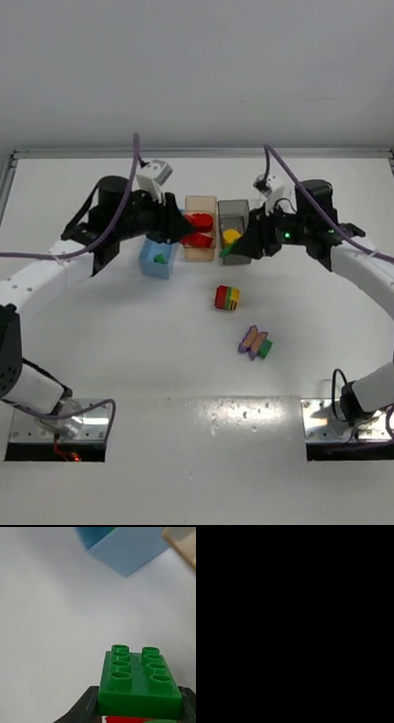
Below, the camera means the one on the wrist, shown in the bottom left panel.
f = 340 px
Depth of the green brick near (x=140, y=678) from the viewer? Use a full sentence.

The distance from the camera to the green brick near (x=140, y=678) is 0.142 m.

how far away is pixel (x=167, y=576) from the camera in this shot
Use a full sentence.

From where the picture was taken, pixel (x=167, y=576) is about 0.326 m away.

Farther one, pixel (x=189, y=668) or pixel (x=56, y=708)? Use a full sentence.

Depth comparison of pixel (x=189, y=668) and pixel (x=56, y=708): the farther is pixel (x=56, y=708).

